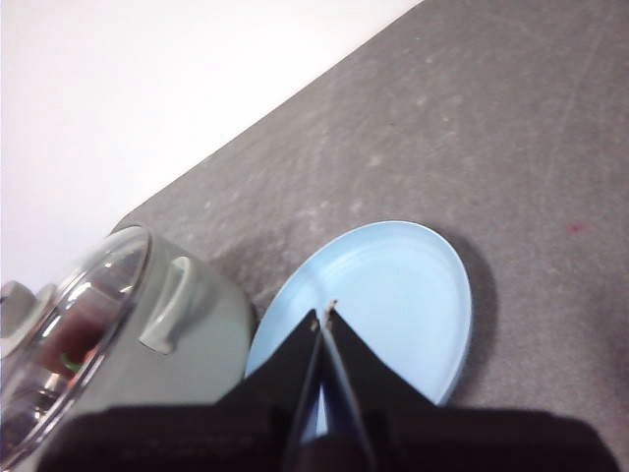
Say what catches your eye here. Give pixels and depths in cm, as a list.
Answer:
- blue plate (393,296): 34.6 cm

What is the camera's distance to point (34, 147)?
3.162 ft

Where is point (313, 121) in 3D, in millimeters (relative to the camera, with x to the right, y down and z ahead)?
(-14, -172, 674)

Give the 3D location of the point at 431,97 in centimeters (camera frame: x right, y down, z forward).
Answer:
(12.1, -15.1, 49.2)

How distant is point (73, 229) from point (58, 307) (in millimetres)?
797

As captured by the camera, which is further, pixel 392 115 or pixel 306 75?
pixel 306 75

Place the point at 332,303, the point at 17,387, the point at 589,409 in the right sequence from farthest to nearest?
1. the point at 17,387
2. the point at 332,303
3. the point at 589,409

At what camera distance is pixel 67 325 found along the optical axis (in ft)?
1.409

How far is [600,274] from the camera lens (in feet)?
0.840

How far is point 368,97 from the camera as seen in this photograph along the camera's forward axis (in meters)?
0.600

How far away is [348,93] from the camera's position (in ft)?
2.131

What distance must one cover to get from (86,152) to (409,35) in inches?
28.49

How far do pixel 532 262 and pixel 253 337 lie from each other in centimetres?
24.0

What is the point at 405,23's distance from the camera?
67.2 cm

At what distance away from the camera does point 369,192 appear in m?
0.462

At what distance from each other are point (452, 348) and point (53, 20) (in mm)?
848

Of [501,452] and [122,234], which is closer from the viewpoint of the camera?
[501,452]

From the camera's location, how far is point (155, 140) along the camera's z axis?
92.2 cm
